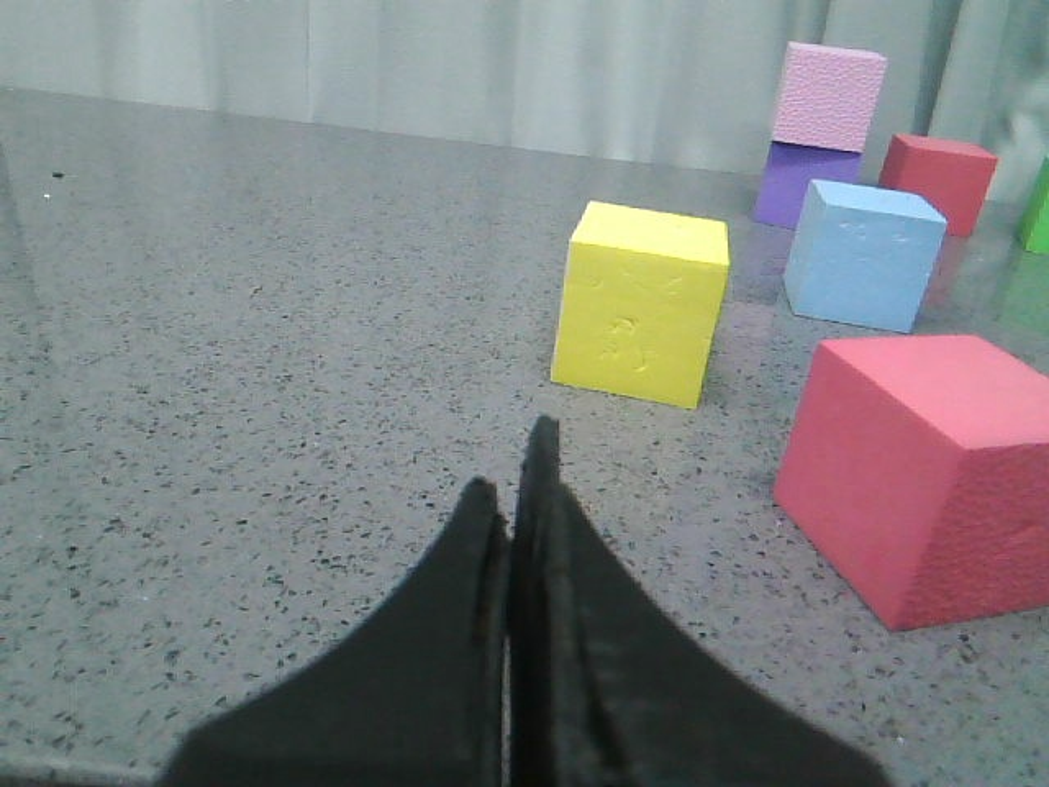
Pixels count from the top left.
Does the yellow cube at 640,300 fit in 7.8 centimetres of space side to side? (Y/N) Y
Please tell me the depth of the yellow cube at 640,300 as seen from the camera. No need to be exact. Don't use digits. thirty-one centimetres
